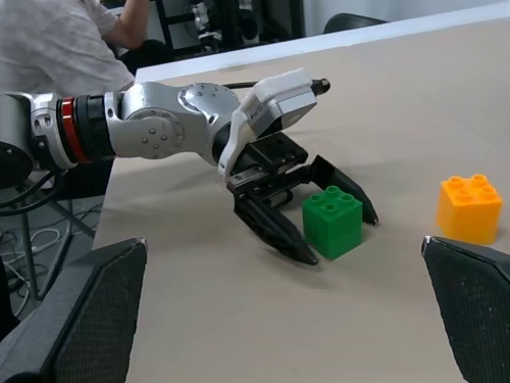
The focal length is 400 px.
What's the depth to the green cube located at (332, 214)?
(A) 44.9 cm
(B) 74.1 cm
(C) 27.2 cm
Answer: C
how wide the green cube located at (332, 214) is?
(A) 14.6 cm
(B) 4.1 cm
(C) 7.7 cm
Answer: B
